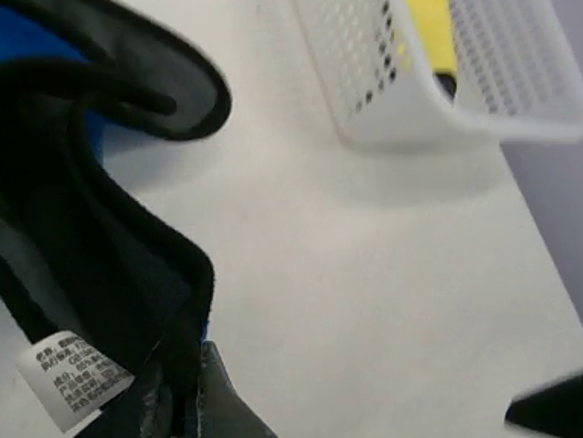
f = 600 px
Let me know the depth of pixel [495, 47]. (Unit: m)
Roughly 0.612 metres.
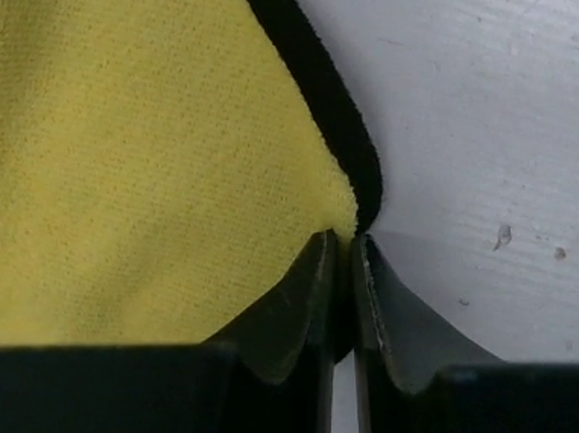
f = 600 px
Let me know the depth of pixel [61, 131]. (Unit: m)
Roughly 0.147 metres.
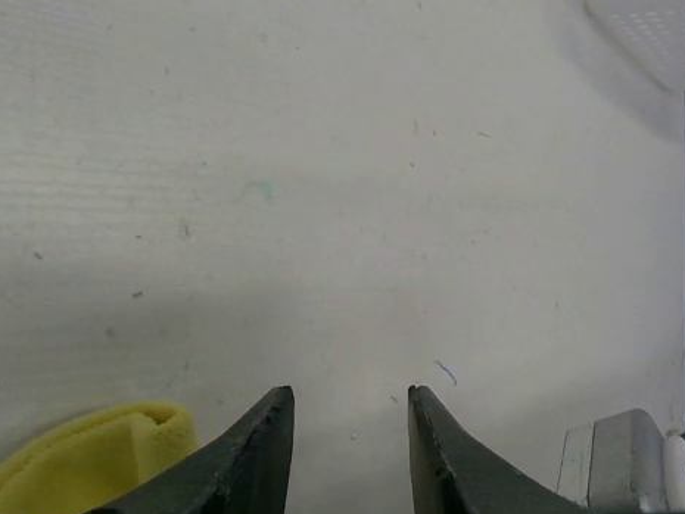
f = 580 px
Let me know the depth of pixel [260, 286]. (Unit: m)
Roughly 0.235 metres.
